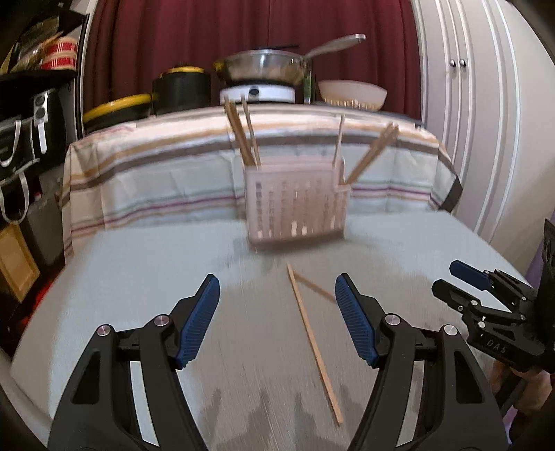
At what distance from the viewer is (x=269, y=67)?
0.490m

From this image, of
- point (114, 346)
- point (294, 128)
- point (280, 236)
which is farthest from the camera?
point (294, 128)

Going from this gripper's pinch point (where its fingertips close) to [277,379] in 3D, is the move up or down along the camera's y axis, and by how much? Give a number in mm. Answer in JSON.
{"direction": "down", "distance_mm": 121}

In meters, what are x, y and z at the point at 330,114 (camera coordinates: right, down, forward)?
(0.146, -0.303, 0.524)

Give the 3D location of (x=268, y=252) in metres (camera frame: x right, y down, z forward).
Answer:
(-0.016, 0.049, 0.362)

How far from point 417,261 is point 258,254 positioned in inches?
11.46

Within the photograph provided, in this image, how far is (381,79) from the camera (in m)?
0.829

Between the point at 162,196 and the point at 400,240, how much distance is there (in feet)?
1.935

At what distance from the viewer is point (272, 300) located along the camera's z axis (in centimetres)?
27.0

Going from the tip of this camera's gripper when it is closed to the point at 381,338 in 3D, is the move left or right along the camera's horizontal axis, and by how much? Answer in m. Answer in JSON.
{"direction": "right", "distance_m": 0.040}

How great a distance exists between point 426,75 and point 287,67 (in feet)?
2.974

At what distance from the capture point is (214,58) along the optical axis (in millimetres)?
762

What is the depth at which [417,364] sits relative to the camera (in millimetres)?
165

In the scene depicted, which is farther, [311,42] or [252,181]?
[311,42]

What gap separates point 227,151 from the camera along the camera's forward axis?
481mm

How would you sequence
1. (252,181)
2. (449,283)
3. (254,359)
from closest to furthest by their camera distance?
(449,283)
(254,359)
(252,181)

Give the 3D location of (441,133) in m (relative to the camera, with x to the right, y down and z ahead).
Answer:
(0.839, -0.464, 0.777)

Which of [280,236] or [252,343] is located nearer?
[252,343]

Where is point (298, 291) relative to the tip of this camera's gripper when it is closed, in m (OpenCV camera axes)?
(0.028, 0.057, 0.150)

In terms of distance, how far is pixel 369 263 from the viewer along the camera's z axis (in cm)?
33.2

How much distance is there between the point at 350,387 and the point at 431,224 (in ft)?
1.504

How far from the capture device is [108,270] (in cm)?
29.5

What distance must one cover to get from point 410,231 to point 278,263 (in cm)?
31.4

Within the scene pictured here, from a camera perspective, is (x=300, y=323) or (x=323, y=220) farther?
(x=323, y=220)

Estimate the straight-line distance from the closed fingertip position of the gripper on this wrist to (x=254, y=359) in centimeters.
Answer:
12.8

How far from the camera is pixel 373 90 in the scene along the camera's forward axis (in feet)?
1.643

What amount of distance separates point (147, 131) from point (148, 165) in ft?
0.318
